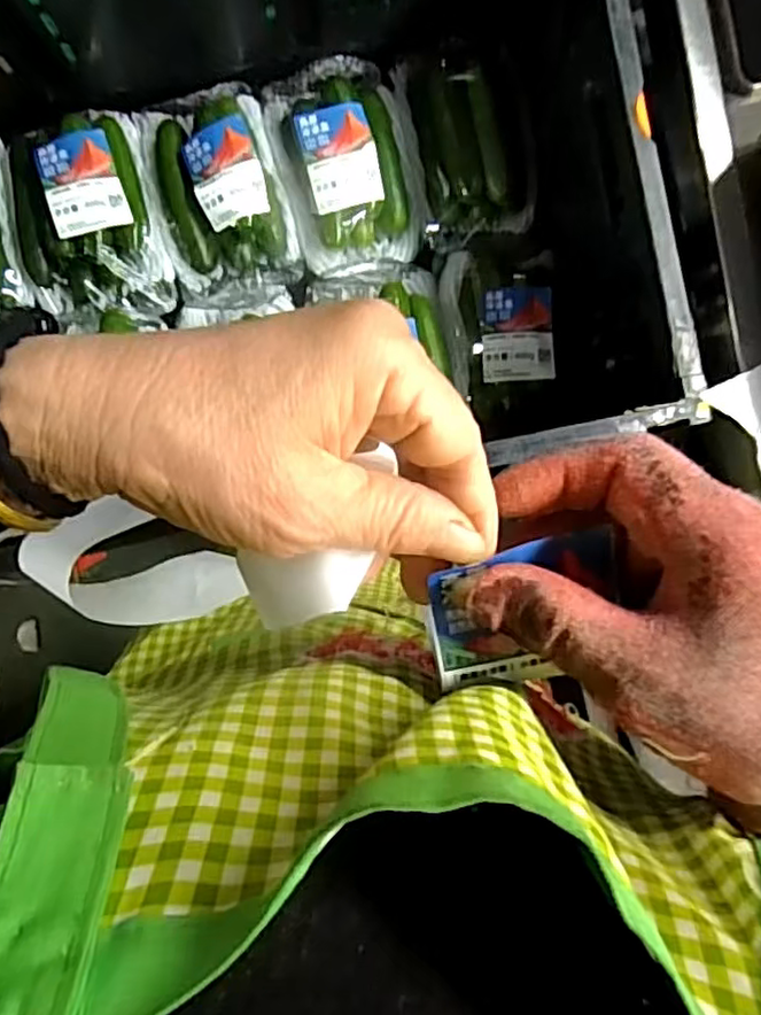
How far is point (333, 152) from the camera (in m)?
0.599
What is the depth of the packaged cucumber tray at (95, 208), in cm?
60.5
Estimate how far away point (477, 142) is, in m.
0.612
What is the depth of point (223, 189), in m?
0.591
